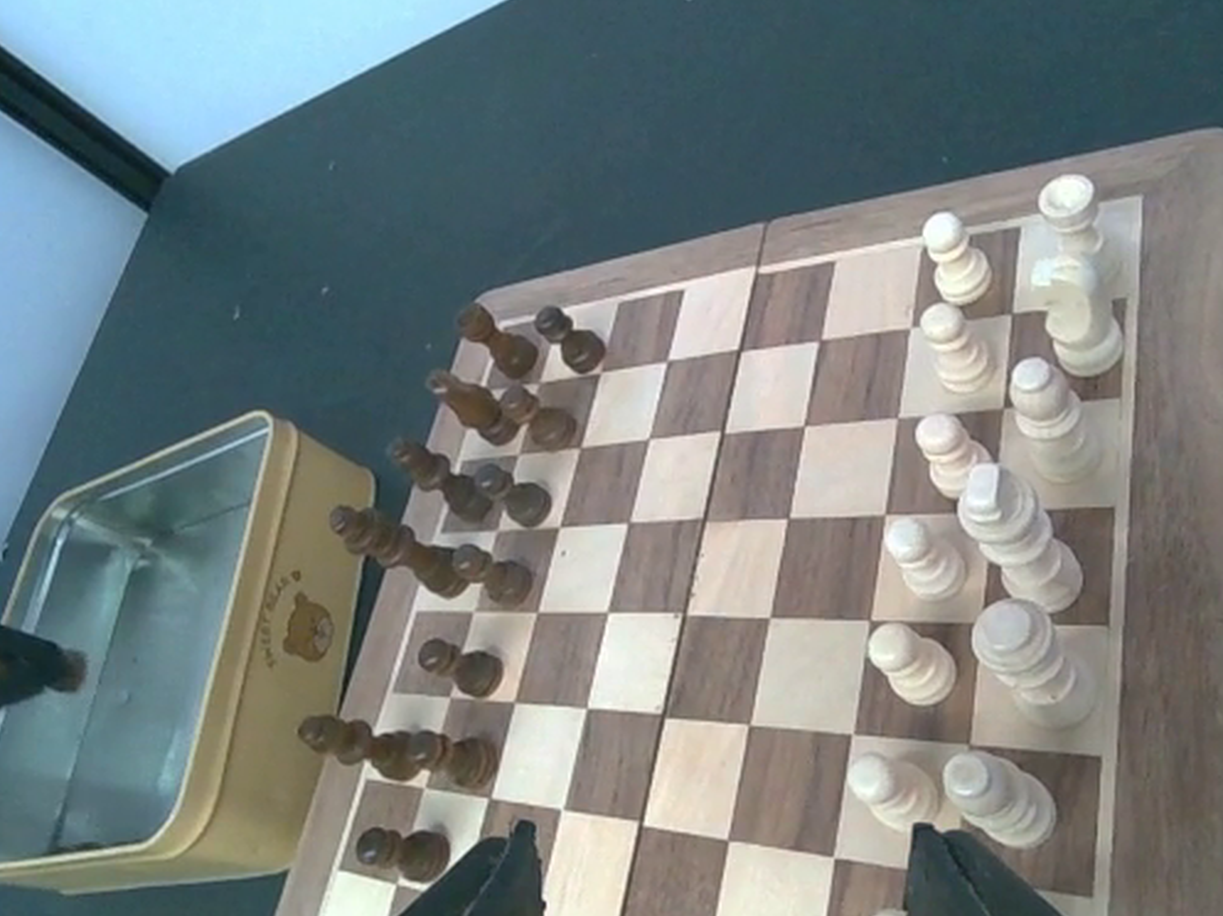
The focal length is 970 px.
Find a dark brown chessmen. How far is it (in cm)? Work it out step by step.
Position in the image: (584, 350)
Edges: (541, 310), (597, 365)
Span in the image = √((597 - 541)² + (365 - 310)²) = 78 px
Physical span ≈ 2.8 cm
Distance from the camera = focal length · physical span / span in the image = 970 · 2.8 / 78 = 34.8 cm
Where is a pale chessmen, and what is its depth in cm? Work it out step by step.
Position in the image: (1015, 638)
Edges: (1008, 685), (1061, 641)
Span in the image = √((1061 - 1008)² + (685 - 641)²) = 69 px
Physical span ≈ 1.4 cm
Distance from the camera = focal length · physical span / span in the image = 970 · 1.4 / 69 = 19.7 cm
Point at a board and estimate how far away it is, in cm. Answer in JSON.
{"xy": [687, 705], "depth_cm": 27.3}
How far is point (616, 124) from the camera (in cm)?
45.3
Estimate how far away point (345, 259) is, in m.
0.54
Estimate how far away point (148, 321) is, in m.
0.66
